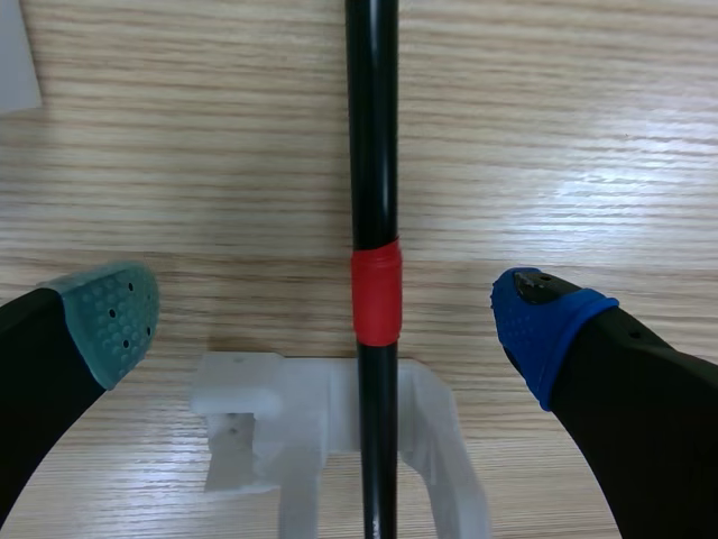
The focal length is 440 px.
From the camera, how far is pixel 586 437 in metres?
0.09

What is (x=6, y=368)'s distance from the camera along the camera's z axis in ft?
0.24

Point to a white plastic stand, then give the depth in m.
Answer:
(325,438), 0.140 m

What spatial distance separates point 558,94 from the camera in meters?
0.12

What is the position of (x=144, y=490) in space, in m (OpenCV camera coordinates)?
(-0.094, 0.094, 0.183)

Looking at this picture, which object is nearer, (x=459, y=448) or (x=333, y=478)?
(x=459, y=448)

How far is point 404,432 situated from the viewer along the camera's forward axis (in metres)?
0.15

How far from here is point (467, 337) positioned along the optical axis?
0.527 ft

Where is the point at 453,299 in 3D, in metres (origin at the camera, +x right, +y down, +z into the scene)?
(0.030, 0.011, 0.152)

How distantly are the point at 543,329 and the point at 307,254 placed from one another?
7.4cm

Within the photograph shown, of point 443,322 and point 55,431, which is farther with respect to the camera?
point 443,322

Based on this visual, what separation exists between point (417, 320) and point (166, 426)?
0.10 metres

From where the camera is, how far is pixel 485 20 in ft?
0.37

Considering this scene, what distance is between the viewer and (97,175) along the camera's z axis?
0.399 ft

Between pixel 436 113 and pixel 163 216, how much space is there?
0.278 feet

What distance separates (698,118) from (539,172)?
0.05 m

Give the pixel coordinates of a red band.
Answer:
(375, 294)

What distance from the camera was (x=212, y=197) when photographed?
0.13 metres

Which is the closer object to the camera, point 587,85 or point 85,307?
point 85,307
